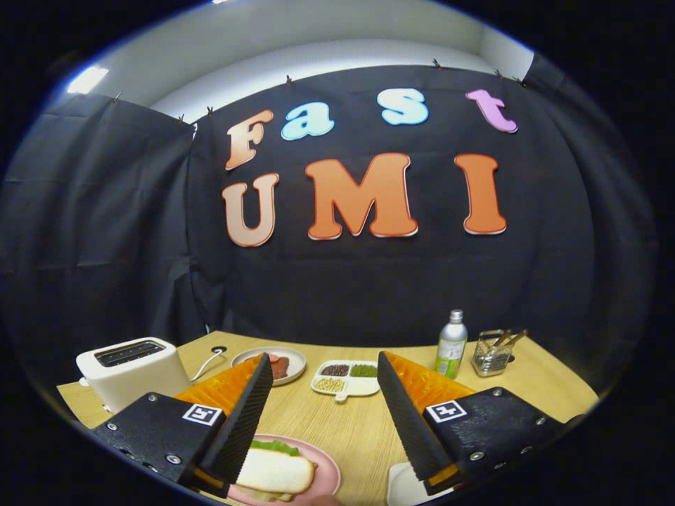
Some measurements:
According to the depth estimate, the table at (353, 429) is 28.4 centimeters from the camera.
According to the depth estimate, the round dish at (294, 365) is 53.4 centimeters from the camera.
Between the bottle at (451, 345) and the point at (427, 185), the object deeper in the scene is the point at (427, 185).
